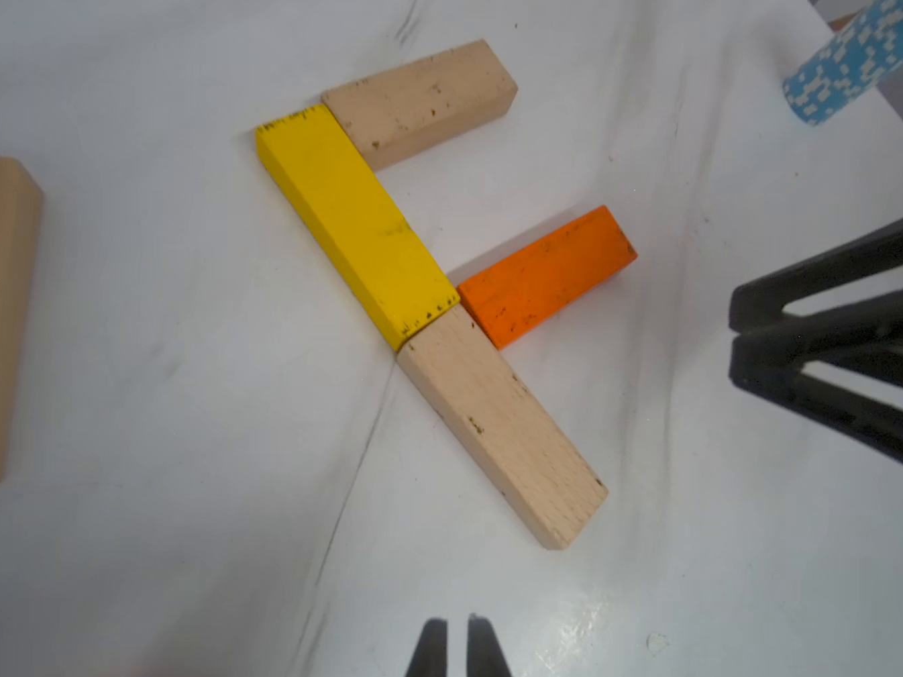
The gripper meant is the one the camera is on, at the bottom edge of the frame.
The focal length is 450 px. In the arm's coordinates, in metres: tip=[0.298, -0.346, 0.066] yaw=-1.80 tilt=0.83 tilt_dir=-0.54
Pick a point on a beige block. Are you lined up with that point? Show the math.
Beige block: at (452, 361)
Where the gripper would land if it went straight down: (401, 611)
Gap right in the image ~ 0.013 m
Gap up in the image ~ 0.078 m
Image right, in the arm's axes = (cos(yaw), sin(yaw)) = (cos(-1.80), sin(-1.80)) = (-0.227, -0.974)
Image up, in the arm's axes = (-sin(yaw), cos(yaw)) = (0.974, -0.227)
Move = gap right * image right + gap up * image up = 0.013 * (-0.227, -0.974) + 0.078 * (0.974, -0.227) = (0.073, -0.030) m
Target = tip + move = (0.298, -0.346) + (0.073, -0.030) = (0.371, -0.376) m
Distance to move = sqrt(0.073**2 + (-0.030)**2) = 0.079 m
Lined up (within 0.02 m)? 0.079 >= 0.02, so no
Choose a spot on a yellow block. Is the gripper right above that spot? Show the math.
Yellow block: at (309, 155)
Where the gripper would land if it went straight down: (401, 611)
Gap right in the image ~ -0.042 m
Gap up in the image ~ 0.146 m
Image right, in the arm's axes = (cos(yaw), sin(yaw)) = (cos(-1.80), sin(-1.80)) = (-0.227, -0.974)
Image up, in the arm's axes = (-sin(yaw), cos(yaw)) = (0.974, -0.227)
Move = gap right * image right + gap up * image up = -0.042 * (-0.227, -0.974) + 0.146 * (0.974, -0.227) = (0.152, 0.008) m
Target = tip + move = (0.298, -0.346) + (0.152, 0.008) = (0.450, -0.338) m
Distance to move = sqrt(0.152**2 + 0.008**2) = 0.152 m
Lined up (within 0.02 m)? 0.152 >= 0.02, so no
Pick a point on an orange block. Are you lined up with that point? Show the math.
Orange block: at (537, 280)
Where the gripper would land if it went straight down: (401, 611)
Gap right in the image ~ 0.049 m
Gap up in the image ~ 0.116 m
Image right, in the arm's axes = (cos(yaw), sin(yaw)) = (cos(-1.80), sin(-1.80)) = (-0.227, -0.974)
Image up, in the arm's axes = (-sin(yaw), cos(yaw)) = (0.974, -0.227)
Move = gap right * image right + gap up * image up = 0.049 * (-0.227, -0.974) + 0.116 * (0.974, -0.227) = (0.102, -0.074) m
Target = tip + move = (0.298, -0.346) + (0.102, -0.074) = (0.400, -0.420) m
Distance to move = sqrt(0.102**2 + (-0.074)**2) = 0.126 m
Lined up (within 0.02 m)? 0.126 >= 0.02, so no
